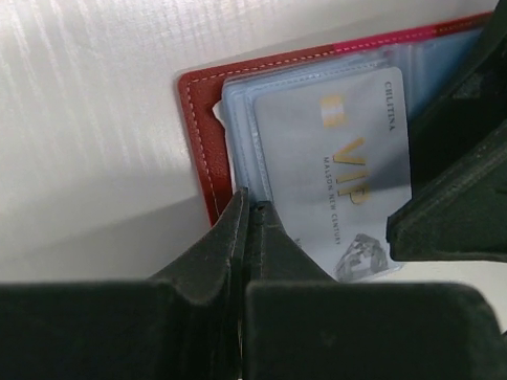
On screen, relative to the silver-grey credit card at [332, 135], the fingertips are lower.
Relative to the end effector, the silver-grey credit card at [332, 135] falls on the right.
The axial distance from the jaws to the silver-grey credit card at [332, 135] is 0.018 metres.
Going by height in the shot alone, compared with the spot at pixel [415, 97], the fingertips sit lower.
